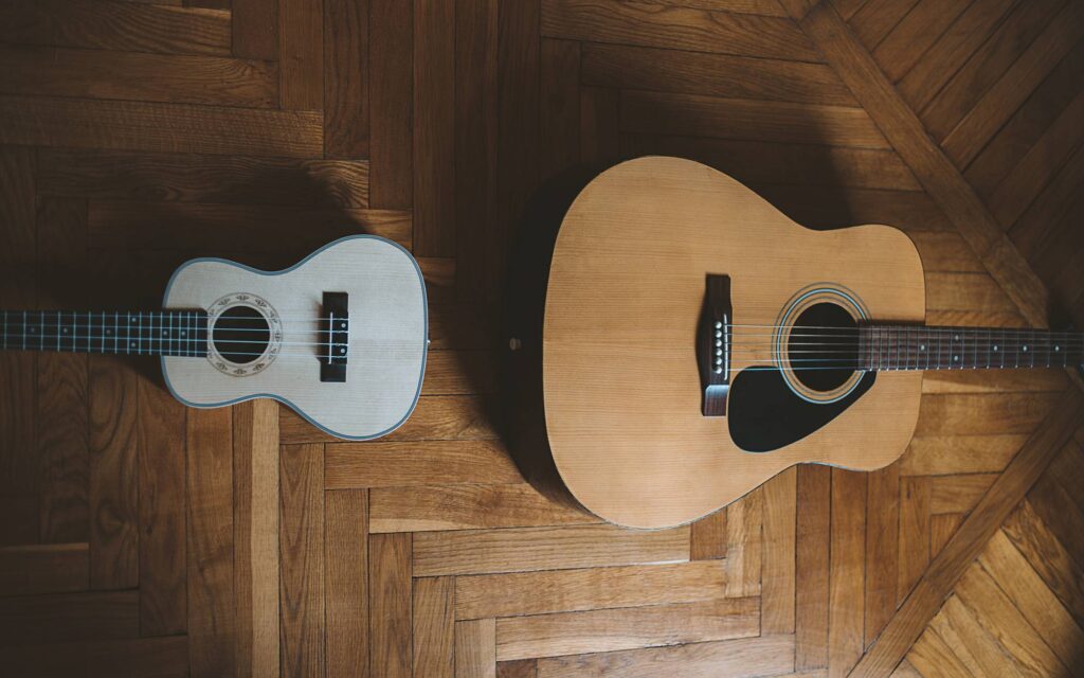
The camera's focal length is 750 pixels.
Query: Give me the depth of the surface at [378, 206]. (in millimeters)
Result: The camera is 895 mm from the surface at [378, 206].
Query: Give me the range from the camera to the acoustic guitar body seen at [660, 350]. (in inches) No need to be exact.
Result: It's 31 in away.
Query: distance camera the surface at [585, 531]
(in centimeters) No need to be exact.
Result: About 94 cm.
